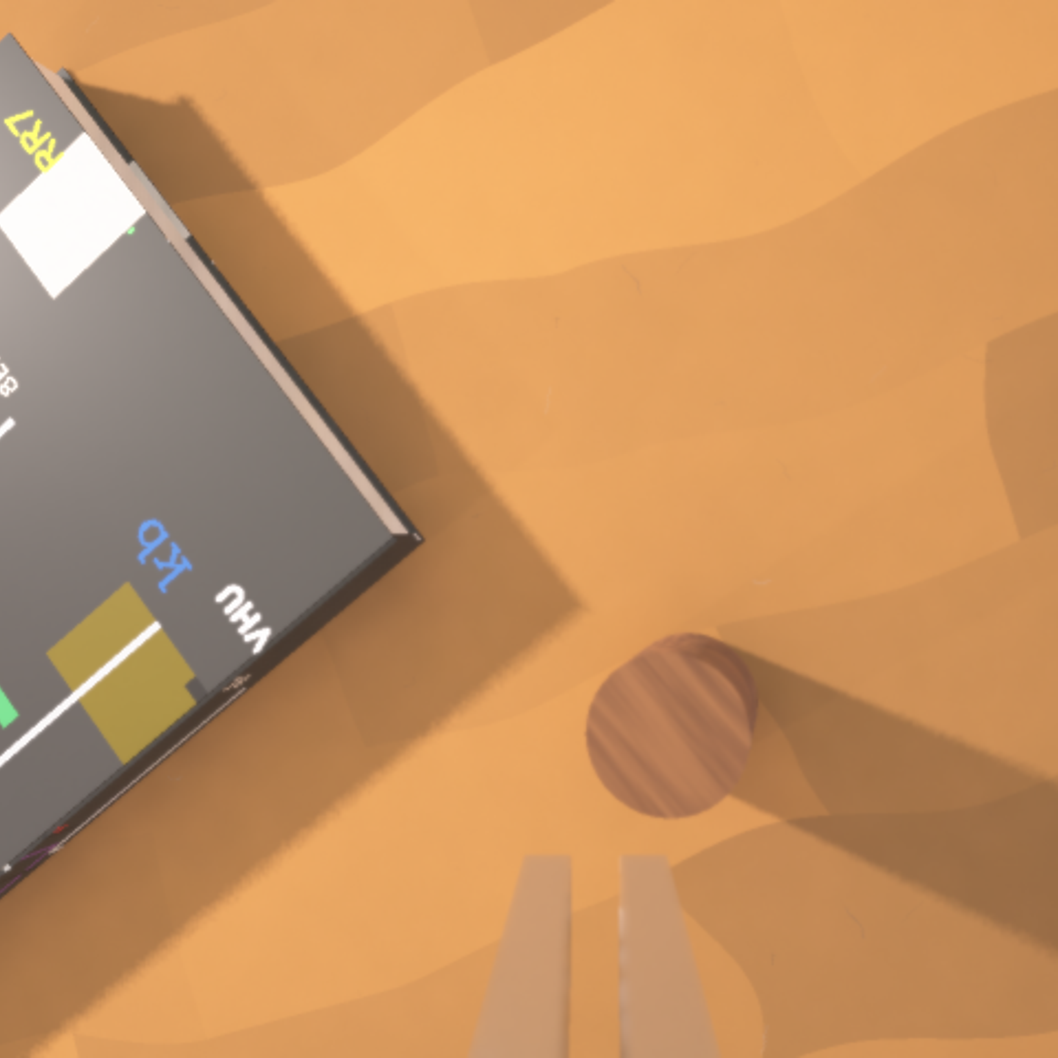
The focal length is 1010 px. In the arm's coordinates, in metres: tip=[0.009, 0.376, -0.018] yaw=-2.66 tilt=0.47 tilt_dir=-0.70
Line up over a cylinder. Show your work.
Cylinder: pixel (673, 726)
Where the gripper would land: (677, 753)
Offset right in the image ≈ 0.000 m
Offset up in the image ≈ 0.004 m
Image right, in the arm's axes = (cos(yaw), sin(yaw)) = (cos(-2.66), sin(-2.66)) = (-0.886, -0.463)
Image up, in the arm's axes = (-sin(yaw), cos(yaw)) = (0.463, -0.886)
Move = offset right × image right + offset up × image up = 0.000 × (-0.886, -0.463) + 0.004 × (0.463, -0.886) = (0.002, -0.004) m
Target = tip + move = (0.009, 0.376) + (0.002, -0.004) = (0.011, 0.372) m
Distance to move = √(0.002² + (-0.004)²) = 0.004 m
Lined up to begin with (within 0.02 m)? 0.004 < 0.02, so yes
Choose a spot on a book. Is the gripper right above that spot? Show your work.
Book: pixel (7, 558)
Where the gripper would land: (677, 753)
Offset right in the image ≈ -0.160 m
Offset up in the image ≈ 0.034 m
Image right, in the arm's axes = (cos(yaw), sin(yaw)) = (cos(-2.66), sin(-2.66)) = (-0.886, -0.463)
Image up, in the arm's axes = (-sin(yaw), cos(yaw)) = (0.463, -0.886)
Move = offset right × image right + offset up × image up = -0.160 × (-0.886, -0.463) + 0.034 × (0.463, -0.886) = (0.158, 0.044) m
Target = tip + move = (0.009, 0.376) + (0.158, 0.044) = (0.167, 0.420) m
Distance to move = √(0.158² + 0.044²) = 0.164 m
Lined up (within 0.02 m)? 0.164 ≥ 0.02, so no
